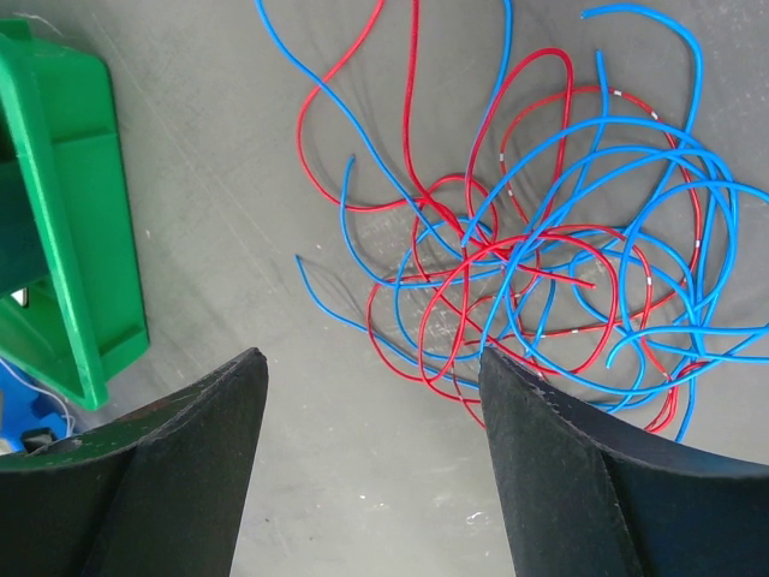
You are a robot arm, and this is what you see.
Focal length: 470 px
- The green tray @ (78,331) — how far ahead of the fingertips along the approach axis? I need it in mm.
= 90
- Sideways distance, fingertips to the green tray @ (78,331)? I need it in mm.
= left by 188
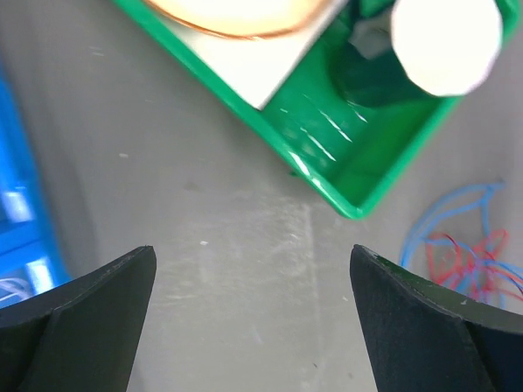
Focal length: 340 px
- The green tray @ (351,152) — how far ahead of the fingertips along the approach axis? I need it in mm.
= 186
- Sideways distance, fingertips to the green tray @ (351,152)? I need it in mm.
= right by 101
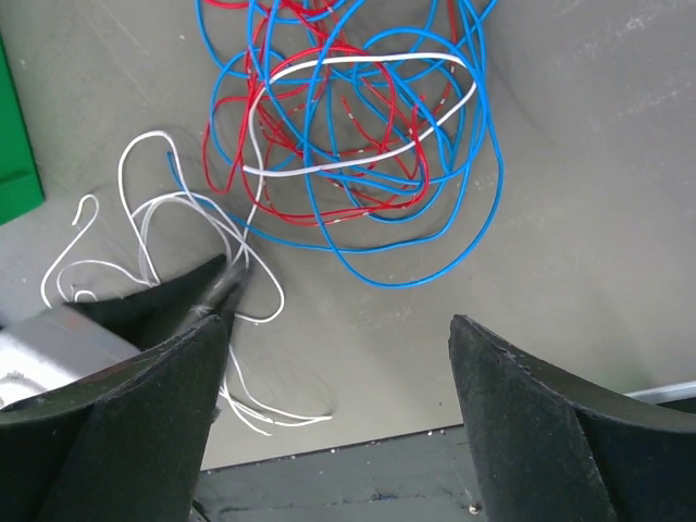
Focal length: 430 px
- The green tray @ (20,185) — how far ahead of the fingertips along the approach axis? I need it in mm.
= 171
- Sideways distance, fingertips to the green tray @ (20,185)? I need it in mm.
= left by 244
